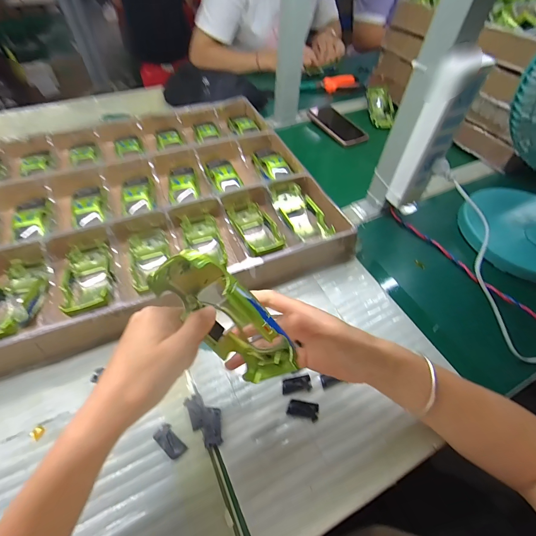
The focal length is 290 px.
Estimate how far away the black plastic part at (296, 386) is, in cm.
32.9
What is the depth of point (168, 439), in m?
0.293
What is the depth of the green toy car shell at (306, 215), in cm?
46.9
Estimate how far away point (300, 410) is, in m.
0.312
